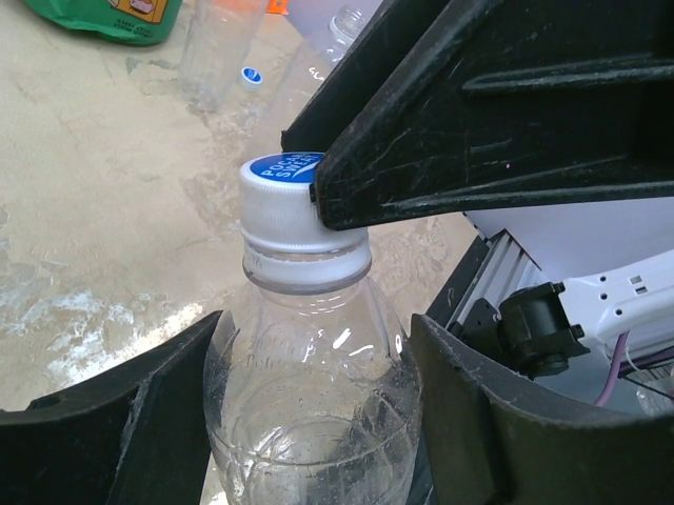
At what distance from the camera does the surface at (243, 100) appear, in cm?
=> approximately 53.7 centimetres
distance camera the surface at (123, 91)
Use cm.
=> approximately 44.1 centimetres
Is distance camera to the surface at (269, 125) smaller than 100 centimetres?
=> yes
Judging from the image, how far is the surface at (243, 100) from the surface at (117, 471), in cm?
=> approximately 53.4 centimetres
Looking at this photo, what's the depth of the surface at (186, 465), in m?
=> approximately 0.102 metres
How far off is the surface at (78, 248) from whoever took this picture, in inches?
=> approximately 13.4 inches
